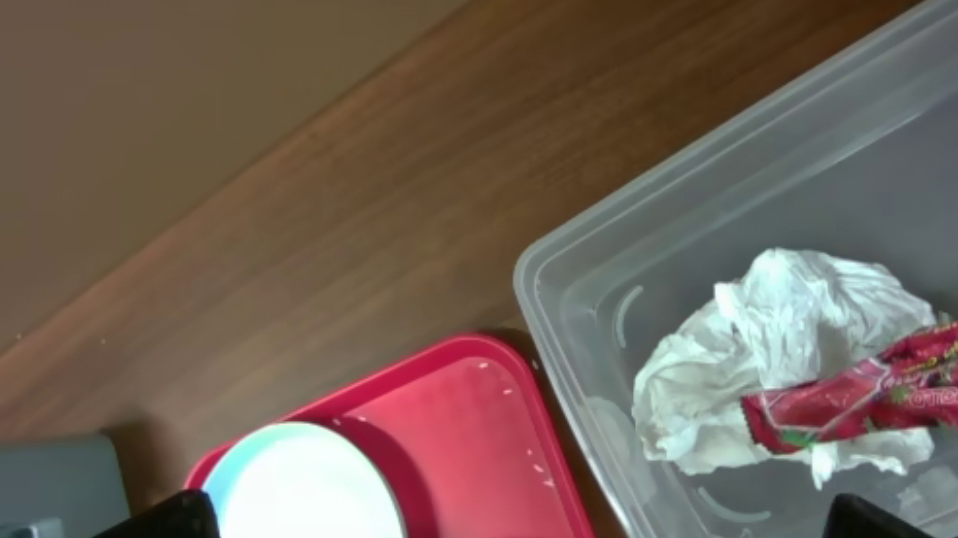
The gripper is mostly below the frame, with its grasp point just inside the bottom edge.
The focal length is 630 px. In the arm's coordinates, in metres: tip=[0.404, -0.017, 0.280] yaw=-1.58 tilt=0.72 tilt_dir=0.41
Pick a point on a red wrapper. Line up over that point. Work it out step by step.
Red wrapper: at (904, 395)
Going straight down, the gripper lands at: (688, 458)
Offset right in the picture ≈ 0.103 m
Offset up in the picture ≈ 0.032 m
Picture right, in the arm's axes = (cos(yaw), sin(yaw)) = (cos(-1.58), sin(-1.58)) = (-0.009, -1.000)
Picture up, in the arm's axes = (-sin(yaw), cos(yaw)) = (1.000, -0.009)
Move = offset right × picture right + offset up × picture up = 0.103 × (-0.009, -1.000) + 0.032 × (1.000, -0.009) = (0.031, -0.103) m
Goal = tip + move = (0.404, -0.017) + (0.031, -0.103) = (0.435, -0.120) m
Distance to move = √(0.031² + (-0.103)²) = 0.108 m
Lined up before moving (within 0.02 m)? 0.108 ≥ 0.02, so no
